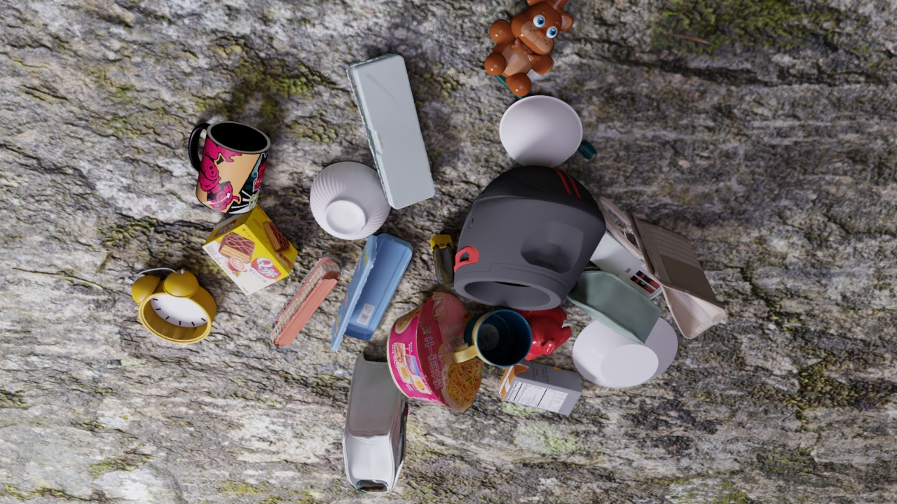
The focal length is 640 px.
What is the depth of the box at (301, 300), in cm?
102.9
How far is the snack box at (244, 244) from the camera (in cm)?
95.7
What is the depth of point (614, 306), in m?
0.935
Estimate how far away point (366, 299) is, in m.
0.961
